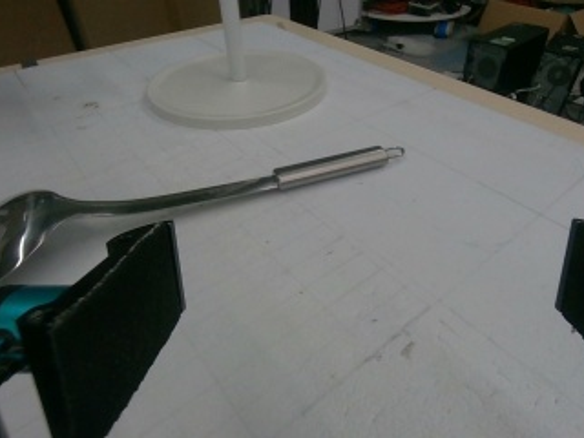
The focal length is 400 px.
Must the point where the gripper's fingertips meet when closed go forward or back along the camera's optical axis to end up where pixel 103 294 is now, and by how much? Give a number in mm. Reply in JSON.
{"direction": "back", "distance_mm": 44}

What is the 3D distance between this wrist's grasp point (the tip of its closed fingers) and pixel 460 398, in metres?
0.126

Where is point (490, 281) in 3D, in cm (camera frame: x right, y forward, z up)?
(12.4, 23.7, -3.9)

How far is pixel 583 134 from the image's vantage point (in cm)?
37.6

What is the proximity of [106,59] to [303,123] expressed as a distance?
13.79 inches

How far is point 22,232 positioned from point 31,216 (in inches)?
0.47

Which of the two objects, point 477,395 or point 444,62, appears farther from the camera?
point 444,62

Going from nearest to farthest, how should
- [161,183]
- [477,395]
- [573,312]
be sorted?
[573,312]
[477,395]
[161,183]

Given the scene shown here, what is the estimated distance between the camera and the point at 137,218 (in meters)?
0.306

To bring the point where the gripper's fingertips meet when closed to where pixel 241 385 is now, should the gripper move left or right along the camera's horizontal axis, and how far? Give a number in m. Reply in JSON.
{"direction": "left", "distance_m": 0.043}

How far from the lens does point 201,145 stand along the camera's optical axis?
0.383 metres

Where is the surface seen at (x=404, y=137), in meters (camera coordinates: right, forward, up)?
(0.110, 0.378, 0.079)

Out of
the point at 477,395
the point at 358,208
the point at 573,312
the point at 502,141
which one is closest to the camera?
the point at 573,312

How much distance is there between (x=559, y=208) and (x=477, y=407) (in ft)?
0.603

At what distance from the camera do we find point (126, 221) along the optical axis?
30.3 centimetres

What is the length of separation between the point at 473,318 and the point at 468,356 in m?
0.026

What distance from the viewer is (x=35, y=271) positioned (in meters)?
0.269

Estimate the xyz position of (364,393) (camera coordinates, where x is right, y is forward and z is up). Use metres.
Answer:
(0.035, 0.191, -0.085)

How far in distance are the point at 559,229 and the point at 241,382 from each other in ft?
0.785

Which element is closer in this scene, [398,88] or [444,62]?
[398,88]

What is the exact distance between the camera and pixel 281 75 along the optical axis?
1.567ft

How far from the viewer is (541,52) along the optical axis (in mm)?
1630

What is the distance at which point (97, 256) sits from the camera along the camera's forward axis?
0.276 meters

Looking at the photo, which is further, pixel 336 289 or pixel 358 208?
pixel 358 208

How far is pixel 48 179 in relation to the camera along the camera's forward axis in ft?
1.157

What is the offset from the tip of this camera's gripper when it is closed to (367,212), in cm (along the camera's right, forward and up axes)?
(3.9, 18.4, 1.1)

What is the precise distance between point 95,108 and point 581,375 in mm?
495
